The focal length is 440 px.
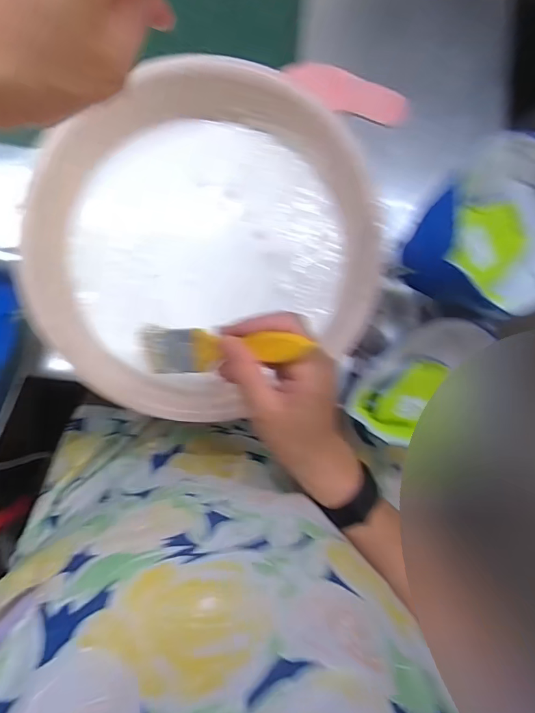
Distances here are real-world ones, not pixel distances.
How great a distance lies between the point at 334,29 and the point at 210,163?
0.426 metres

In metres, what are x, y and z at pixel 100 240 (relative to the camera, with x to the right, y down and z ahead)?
(-0.161, -0.112, 0.427)

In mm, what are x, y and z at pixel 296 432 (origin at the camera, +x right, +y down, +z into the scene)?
(20, 53, 308)

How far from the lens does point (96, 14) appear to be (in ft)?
0.557

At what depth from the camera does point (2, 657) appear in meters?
0.182

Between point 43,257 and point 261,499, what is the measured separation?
27.7 cm

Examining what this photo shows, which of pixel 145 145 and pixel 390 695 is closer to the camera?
pixel 390 695

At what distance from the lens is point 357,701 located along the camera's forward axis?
16.5 cm

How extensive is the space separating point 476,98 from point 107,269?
50.5 cm

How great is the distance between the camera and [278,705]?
0.535 feet

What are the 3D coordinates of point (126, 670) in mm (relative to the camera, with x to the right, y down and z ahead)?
(-56, 126, 177)

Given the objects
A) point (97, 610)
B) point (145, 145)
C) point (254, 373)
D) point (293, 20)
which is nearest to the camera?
point (97, 610)

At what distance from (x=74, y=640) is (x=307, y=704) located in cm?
10.2

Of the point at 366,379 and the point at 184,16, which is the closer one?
the point at 366,379

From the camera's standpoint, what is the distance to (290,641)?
189mm

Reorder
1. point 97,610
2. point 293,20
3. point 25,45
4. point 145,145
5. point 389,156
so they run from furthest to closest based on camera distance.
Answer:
point 389,156, point 293,20, point 145,145, point 97,610, point 25,45

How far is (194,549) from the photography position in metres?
0.256

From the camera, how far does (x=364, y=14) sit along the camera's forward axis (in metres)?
0.645

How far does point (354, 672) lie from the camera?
17.5cm

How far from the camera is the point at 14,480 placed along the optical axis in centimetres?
47.9

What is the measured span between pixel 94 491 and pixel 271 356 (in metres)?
0.260

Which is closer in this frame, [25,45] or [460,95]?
[25,45]

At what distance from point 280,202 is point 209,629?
0.361m
